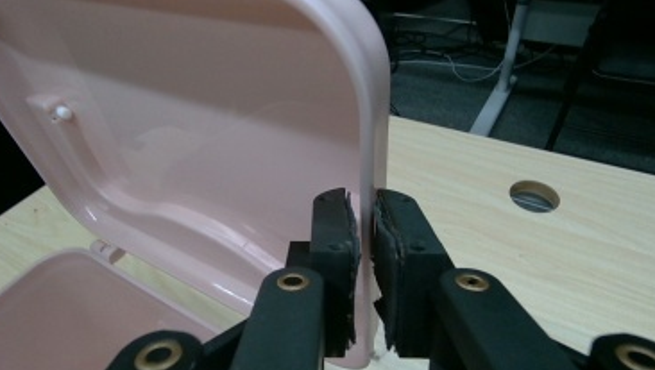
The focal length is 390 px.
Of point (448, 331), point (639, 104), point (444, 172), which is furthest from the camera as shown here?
point (639, 104)

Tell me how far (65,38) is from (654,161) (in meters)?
1.706

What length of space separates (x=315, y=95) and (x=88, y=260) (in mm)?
204

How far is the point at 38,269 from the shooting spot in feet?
0.774

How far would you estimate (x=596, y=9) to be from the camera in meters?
1.359

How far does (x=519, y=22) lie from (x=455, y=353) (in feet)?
5.551

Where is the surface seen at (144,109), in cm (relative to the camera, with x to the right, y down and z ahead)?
(-8.9, -3.6, 18.9)

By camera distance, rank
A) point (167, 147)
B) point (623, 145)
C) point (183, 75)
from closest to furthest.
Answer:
point (183, 75) < point (167, 147) < point (623, 145)

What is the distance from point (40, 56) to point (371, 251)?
0.647ft

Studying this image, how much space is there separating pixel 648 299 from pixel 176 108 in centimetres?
38.8

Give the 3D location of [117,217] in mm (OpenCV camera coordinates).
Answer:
(-129, 20, 236)

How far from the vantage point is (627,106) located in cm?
157.9

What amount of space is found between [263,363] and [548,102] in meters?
1.882

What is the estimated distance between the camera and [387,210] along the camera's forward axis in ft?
0.311

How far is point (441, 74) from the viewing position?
1894 mm

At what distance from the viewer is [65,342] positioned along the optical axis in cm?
26.5

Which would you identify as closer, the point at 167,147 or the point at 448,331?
the point at 448,331

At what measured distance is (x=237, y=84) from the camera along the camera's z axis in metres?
0.153

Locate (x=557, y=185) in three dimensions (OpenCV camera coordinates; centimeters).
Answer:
(25.2, 0.0, 42.5)

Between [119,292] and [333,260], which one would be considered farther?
[119,292]

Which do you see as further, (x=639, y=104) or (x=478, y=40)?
(x=478, y=40)

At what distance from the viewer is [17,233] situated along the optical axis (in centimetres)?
44.2

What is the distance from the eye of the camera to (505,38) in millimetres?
1924
